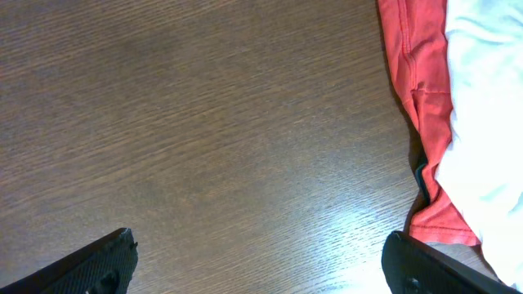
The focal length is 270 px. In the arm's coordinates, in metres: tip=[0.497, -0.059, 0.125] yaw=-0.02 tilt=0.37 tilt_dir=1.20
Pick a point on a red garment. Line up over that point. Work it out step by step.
Red garment: pixel (413, 17)
Going straight down, the gripper lands at: (238, 174)
Gap right in the picture ≈ 0.147 m
Gap up in the picture ≈ 0.135 m
Picture right, in the arm's axes = (cos(yaw), sin(yaw)) = (cos(-0.02), sin(-0.02)) = (1.000, -0.020)
Picture up, in the arm's axes = (-sin(yaw), cos(yaw)) = (0.020, 1.000)
Move = gap right · picture right + gap up · picture up = 0.147 · (1.000, -0.020) + 0.135 · (0.020, 1.000) = (0.150, 0.132) m
Target = tip + move = (0.497, -0.059) + (0.150, 0.132) = (0.647, 0.073) m
Distance to move = √(0.150² + 0.132²) = 0.200 m
Already lined up (within 0.02 m)? 0.200 ≥ 0.02, so no
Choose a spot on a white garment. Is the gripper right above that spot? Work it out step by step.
White garment: pixel (480, 170)
Going straight down, the gripper lands at: (238, 174)
Gap right in the picture ≈ 0.211 m
Gap up in the picture ≈ 0.004 m
Picture right, in the arm's axes = (cos(yaw), sin(yaw)) = (cos(-0.02), sin(-0.02)) = (1.000, -0.020)
Picture up, in the arm's axes = (-sin(yaw), cos(yaw)) = (0.020, 1.000)
Move = gap right · picture right + gap up · picture up = 0.211 · (1.000, -0.020) + 0.004 · (0.020, 1.000) = (0.211, 0.000) m
Target = tip + move = (0.497, -0.059) + (0.211, 0.000) = (0.708, -0.059) m
Distance to move = √(0.211² + 0.000²) = 0.211 m
Lined up (within 0.02 m)? 0.211 ≥ 0.02, so no
